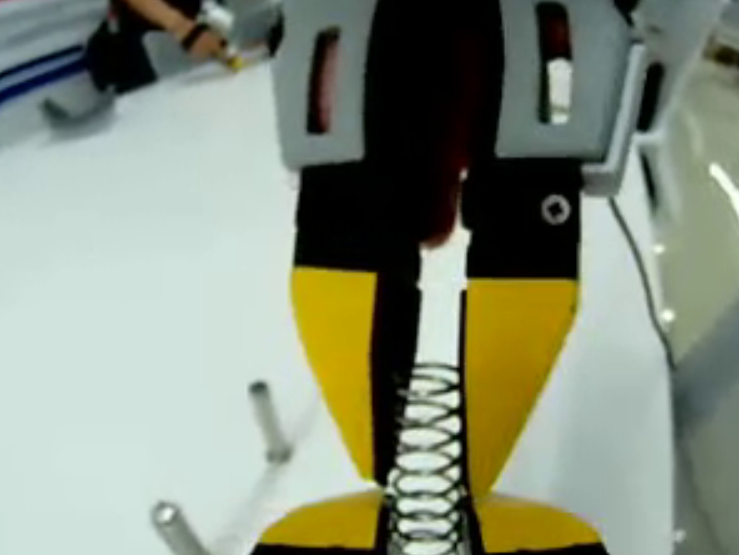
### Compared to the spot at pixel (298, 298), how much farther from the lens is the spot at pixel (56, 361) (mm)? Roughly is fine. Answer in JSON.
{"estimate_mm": 266}

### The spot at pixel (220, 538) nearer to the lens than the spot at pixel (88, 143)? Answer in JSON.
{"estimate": true}

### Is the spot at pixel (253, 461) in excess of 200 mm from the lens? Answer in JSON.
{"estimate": true}

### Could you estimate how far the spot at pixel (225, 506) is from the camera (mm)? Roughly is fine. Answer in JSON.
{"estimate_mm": 272}

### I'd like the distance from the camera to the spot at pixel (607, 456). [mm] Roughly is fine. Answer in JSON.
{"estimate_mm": 279}

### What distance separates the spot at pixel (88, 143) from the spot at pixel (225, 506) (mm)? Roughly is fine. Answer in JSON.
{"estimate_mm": 840}

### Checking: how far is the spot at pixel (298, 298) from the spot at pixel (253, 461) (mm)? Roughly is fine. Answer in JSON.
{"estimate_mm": 222}

